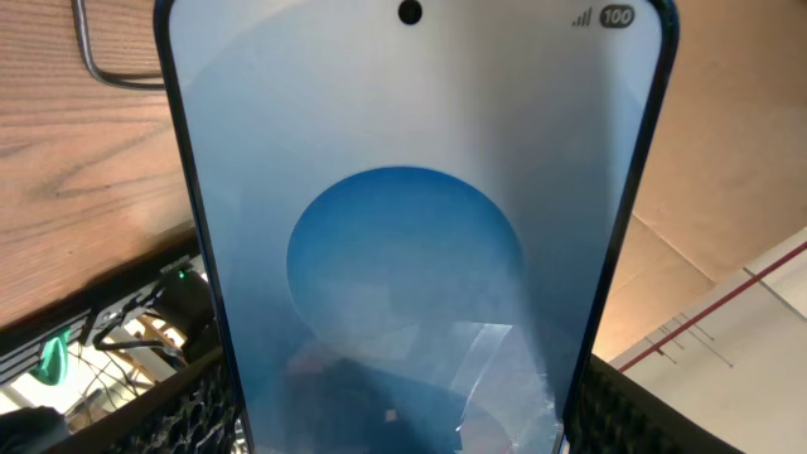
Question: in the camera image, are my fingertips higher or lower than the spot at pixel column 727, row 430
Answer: Higher.

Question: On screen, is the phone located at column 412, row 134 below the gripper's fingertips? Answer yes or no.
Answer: No.

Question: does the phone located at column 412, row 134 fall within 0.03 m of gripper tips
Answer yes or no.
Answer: No.

